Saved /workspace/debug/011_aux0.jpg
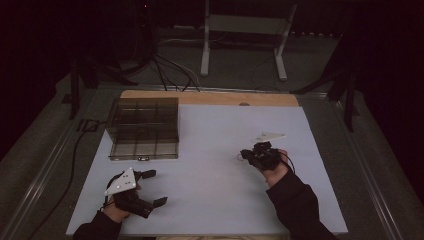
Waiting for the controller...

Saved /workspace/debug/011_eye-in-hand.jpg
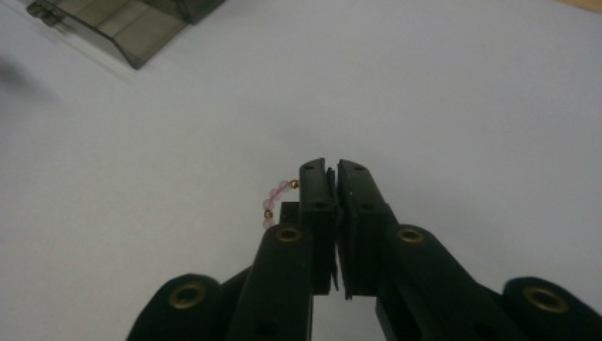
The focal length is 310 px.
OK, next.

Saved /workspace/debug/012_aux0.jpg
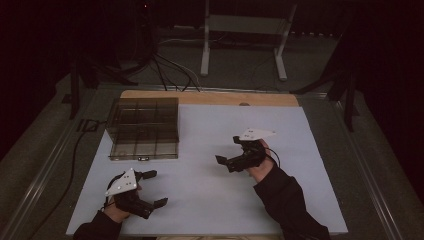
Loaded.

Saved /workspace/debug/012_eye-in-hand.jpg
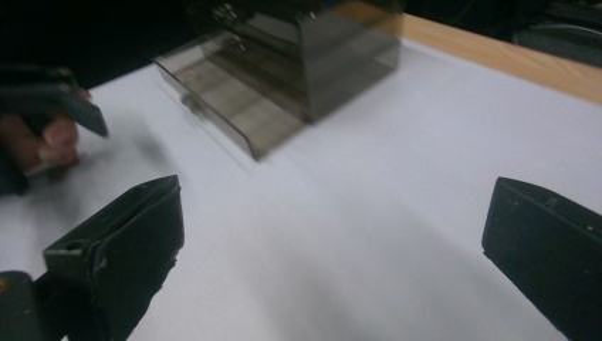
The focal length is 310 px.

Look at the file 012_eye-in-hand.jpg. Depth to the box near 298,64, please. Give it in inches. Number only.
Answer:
10
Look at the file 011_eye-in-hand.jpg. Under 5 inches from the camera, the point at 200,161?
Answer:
Nope
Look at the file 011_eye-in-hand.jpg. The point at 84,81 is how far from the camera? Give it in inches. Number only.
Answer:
10
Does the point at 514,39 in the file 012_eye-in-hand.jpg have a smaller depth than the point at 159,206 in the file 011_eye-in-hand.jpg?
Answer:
Nope
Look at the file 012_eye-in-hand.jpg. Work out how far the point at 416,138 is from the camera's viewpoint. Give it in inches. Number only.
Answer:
11
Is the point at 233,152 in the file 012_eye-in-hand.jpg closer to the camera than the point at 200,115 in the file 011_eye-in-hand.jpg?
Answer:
Nope
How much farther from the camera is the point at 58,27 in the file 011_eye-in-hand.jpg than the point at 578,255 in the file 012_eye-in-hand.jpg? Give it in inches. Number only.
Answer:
9
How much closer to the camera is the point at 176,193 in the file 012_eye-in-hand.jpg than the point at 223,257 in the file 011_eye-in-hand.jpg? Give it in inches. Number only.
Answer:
4
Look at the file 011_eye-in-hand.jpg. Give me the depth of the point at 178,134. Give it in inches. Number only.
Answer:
9
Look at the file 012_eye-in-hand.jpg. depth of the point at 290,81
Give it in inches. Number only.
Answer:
11
